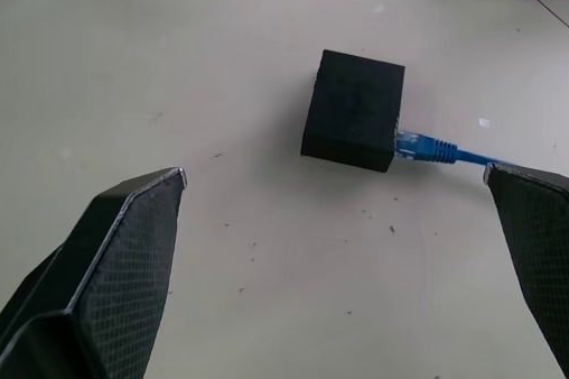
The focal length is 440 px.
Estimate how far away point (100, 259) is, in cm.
6.2
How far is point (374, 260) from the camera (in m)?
0.19
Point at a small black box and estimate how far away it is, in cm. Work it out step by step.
Location: (354, 113)
Edges: (311, 101), (398, 120)
Size in the image = √((398 - 311)² + (120 - 101)²) = 89 px
Real size ≈ 4.2 cm
Distance = focal length × real size / size in the image = 440 × 4.2 / 89 = 20.8 cm
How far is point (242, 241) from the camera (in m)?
0.19
